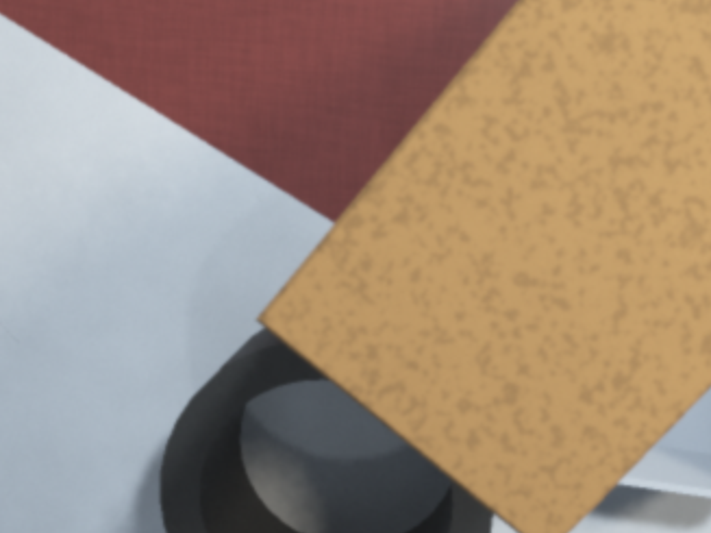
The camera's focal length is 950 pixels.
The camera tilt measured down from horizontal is 77 deg.
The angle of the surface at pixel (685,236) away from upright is 90 deg.
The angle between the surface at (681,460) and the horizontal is 89 deg.
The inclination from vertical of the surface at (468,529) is 90 deg.
